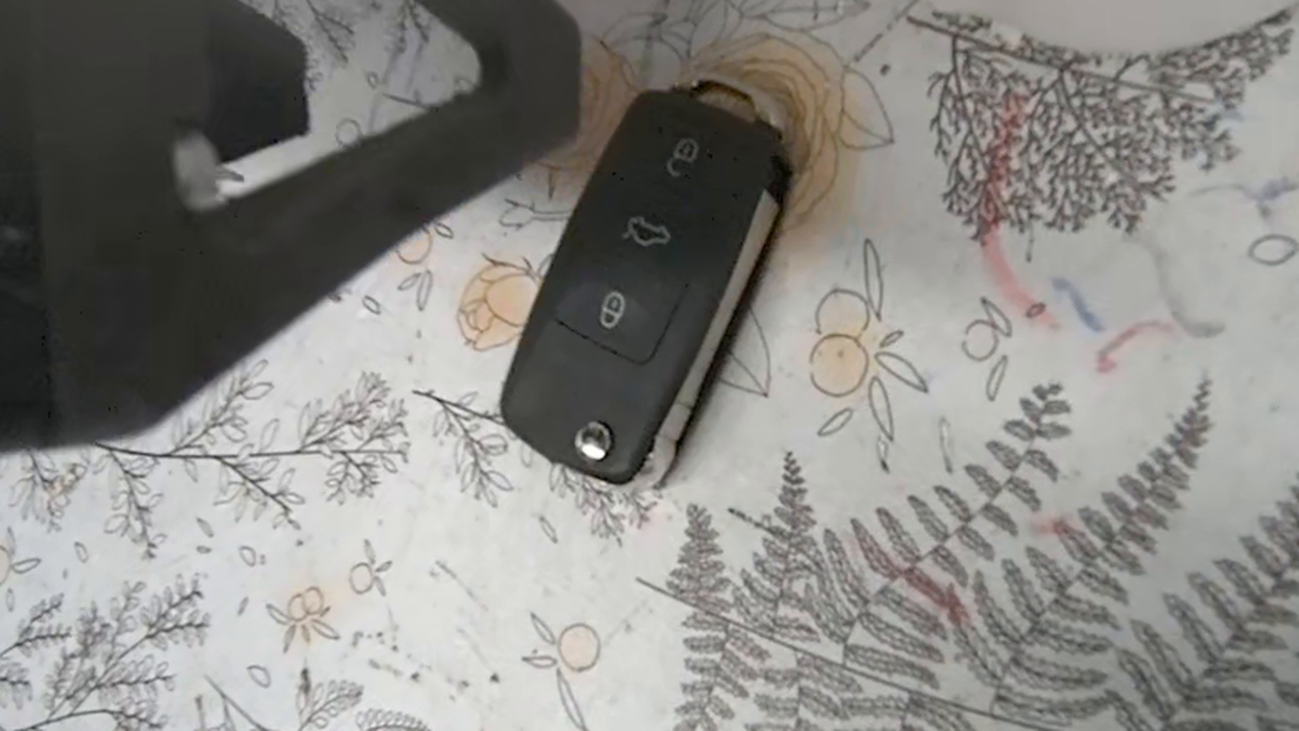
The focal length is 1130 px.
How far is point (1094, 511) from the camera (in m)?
0.173
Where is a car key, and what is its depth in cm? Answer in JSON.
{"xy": [674, 221], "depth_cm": 19.0}
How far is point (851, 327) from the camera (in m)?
0.193
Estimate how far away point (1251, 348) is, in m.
0.169
